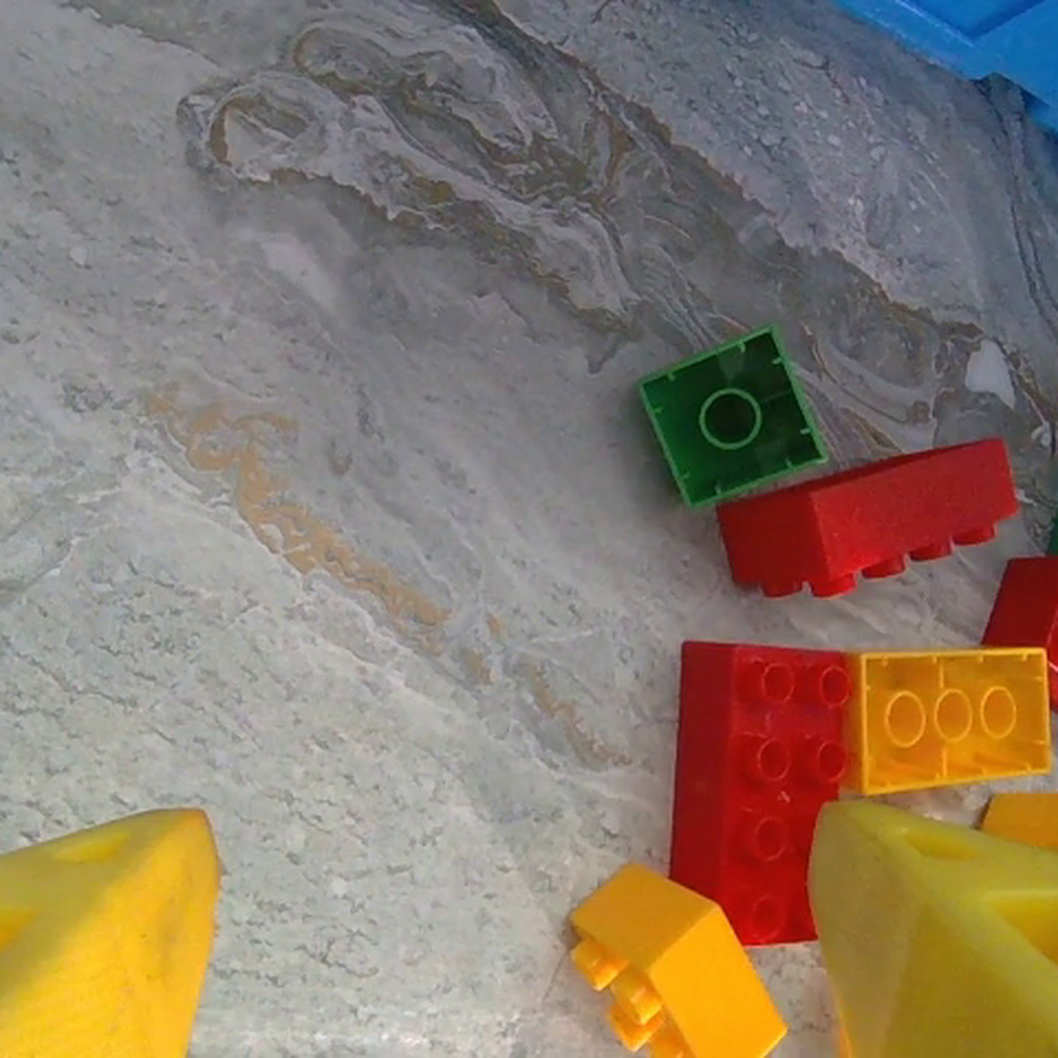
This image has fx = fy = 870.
Suppose a caption reads 'the orange-yellow brick seen at column 940, row 717 appears on the right side of the green square brick seen at column 730, row 413'. Is the caption in error?
No.
If this photo were flipped horizontally, left to right, would the green square brick seen at column 730, row 413 be on the left or right side of the orange-yellow brick seen at column 940, row 717?
Right.
